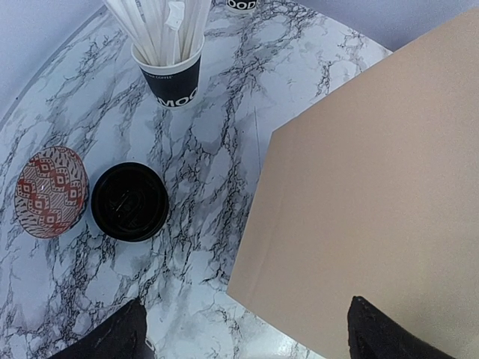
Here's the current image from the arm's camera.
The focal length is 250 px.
how much further does the gripper need to advance to be level with the black lid
Reply in plain English.
=> That'd be 18 cm.
How far in front of the tool tip does the red patterned bowl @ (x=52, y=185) sit along the gripper's axis, ignoring sideways offset? Reply in plain English.
=> Looks like 19 cm.
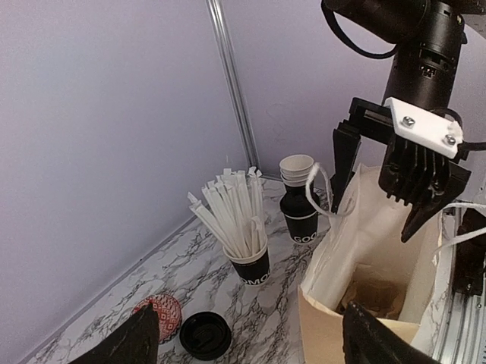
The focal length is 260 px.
how much further does the gripper need to advance to be level with the bag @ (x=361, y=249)
Reply in plain English.
=> That'd be 26 cm.
How far in front of the tool tip does the black lid @ (x=205, y=335) sit along the gripper's axis, ignoring sideways offset? Reply in plain English.
=> Looks like 20 cm.
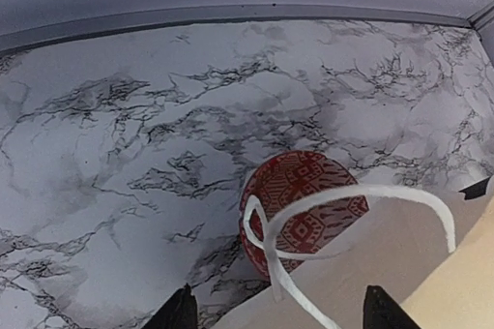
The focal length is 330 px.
how much further does the gripper need to advance to be level with the red-patterned bowl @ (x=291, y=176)
Reply in plain English.
=> That'd be 19 cm.
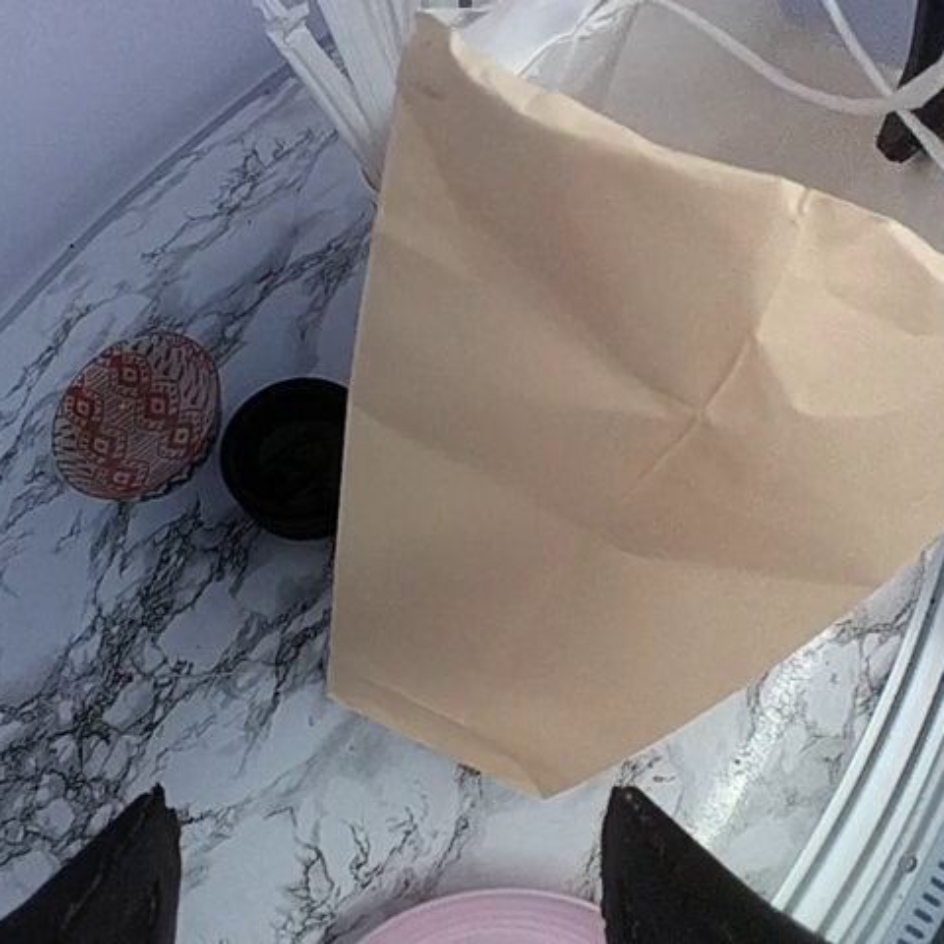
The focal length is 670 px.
how much further does the gripper need to advance to be level with the black lid @ (x=284, y=437)
Reply in plain English.
=> That'd be 30 cm.
